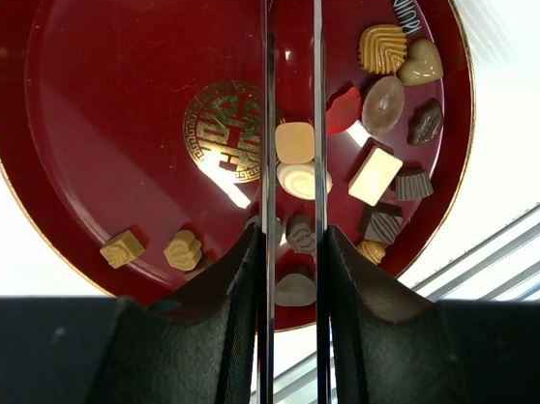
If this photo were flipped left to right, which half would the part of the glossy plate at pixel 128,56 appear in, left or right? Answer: right
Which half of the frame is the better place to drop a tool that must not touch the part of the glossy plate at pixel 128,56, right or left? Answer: right
